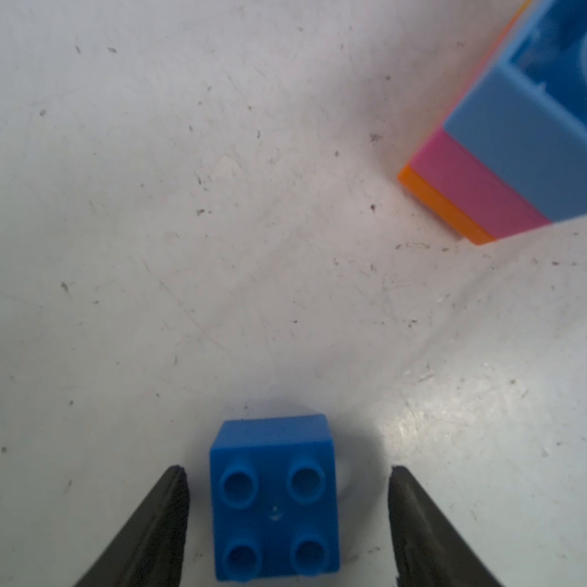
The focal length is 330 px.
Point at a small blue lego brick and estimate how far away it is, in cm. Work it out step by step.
Location: (272, 459)
Opposite edges: (212, 502), (336, 495)
Size in pixels = √((336 - 212)² + (502 - 495)²) = 124 px
True size ≈ 3.0 cm
Distance = focal length · true size / size in pixels = 330 · 3.0 / 124 = 8.0 cm
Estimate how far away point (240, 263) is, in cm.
9.5
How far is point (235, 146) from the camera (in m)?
0.095
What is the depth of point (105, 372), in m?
0.094
